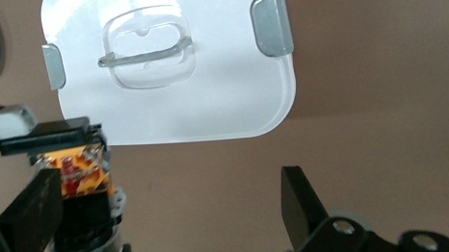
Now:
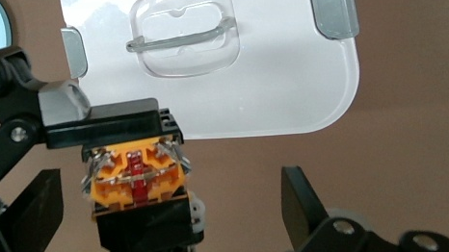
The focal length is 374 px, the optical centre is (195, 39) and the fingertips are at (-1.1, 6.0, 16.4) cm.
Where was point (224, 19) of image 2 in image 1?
[181, 38]
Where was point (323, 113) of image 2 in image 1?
[265, 120]
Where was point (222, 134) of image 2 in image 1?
[183, 138]
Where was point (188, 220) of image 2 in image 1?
[107, 208]
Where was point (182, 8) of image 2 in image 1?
[147, 28]
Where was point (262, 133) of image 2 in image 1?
[215, 137]
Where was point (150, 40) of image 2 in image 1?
[119, 57]
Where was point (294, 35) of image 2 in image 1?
[239, 52]
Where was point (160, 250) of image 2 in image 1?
[87, 230]
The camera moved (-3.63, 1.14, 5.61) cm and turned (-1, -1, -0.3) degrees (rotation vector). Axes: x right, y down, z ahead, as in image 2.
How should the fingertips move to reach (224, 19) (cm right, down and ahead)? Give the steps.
Match in image 1: (181, 38)
Lens distortion: small
Corrected for the turn = (181, 38) rotated by (1, 1, 0.3) degrees = (188, 31)
Parallax in x = 188 - 224 = -36 px
Pixels from centre = 188 - 195 = -7 px
Depth = (focal length * move right - pixels from centre * move ahead) / parallax = (374 * (-3.63) - (-7) * 5.61) / (-36) = (-1357.62 - (-39.27)) / (-36) = -1318.35 / (-36) = 36.6 cm
Right of the camera: about 2.7 cm
Down from the camera: about -1.9 cm
Offset = (right, down, depth) - fingertips = (2.7, -1.9, 36.6) - (-1.1, 6.0, 16.4) = (3.8, -7.9, 20.2) cm
Between the fingers? no
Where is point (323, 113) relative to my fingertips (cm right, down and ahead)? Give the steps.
Match in image 1: (265, 120)
Lens distortion: small
Corrected for the turn = (265, 120) rotated by (1, 1, 0.3) degrees = (271, 114)
Parallax in x = 271 - 323 = -52 px
Pixels from centre = 271 - 195 = 76 px
Depth = (focal length * move right - pixels from centre * move ahead) / parallax = (374 * (-3.63) - 76 * 5.61) / (-52) = (-1357.62 - 426.36) / (-52) = -1783.98 / (-52) = 34.3 cm
Right of the camera = (x - centre x) * depth / focal length = (323 - 195) * 34.3 / 374 = 11.7 cm
Down from the camera = (y - centre y) * depth / focal length = (113 - 39) * 34.3 / 374 = 6.8 cm
Offset = (right, down, depth) - fingertips = (11.7, 6.8, 34.3) - (-1.1, 6.0, 16.4) = (12.8, 0.8, 17.9) cm
Between the fingers? no
